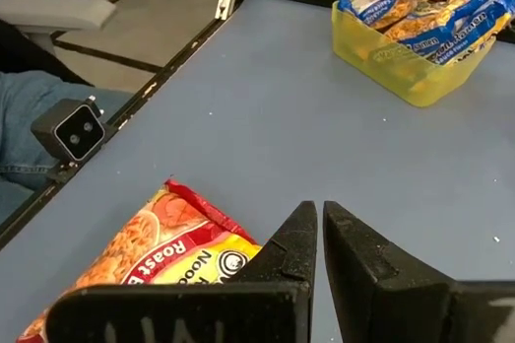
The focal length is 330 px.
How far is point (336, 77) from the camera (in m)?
0.432
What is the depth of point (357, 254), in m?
0.070
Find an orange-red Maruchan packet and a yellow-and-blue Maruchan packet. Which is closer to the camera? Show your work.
Orange-red Maruchan packet: at (181, 244), depth ≈ 23.1 cm
Yellow-and-blue Maruchan packet: at (489, 19), depth ≈ 32.0 cm
Compare the depths: 23.1 < 32.0
Closer to the camera: orange-red Maruchan packet
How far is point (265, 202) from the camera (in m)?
0.299
